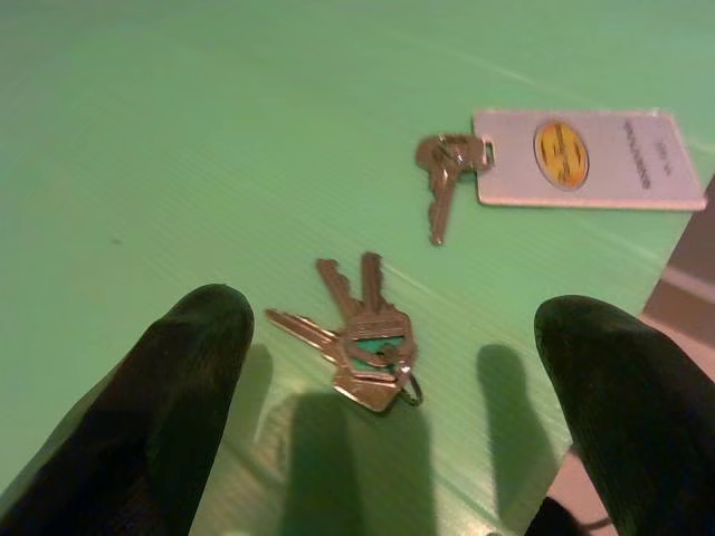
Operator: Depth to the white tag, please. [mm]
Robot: 192
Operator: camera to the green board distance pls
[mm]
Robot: 227
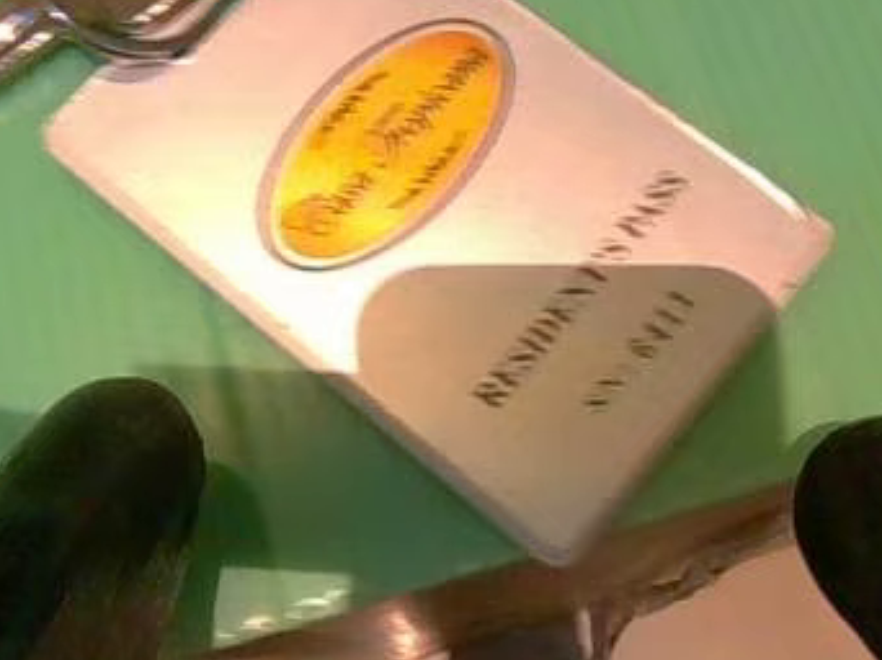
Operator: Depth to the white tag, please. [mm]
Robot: 127
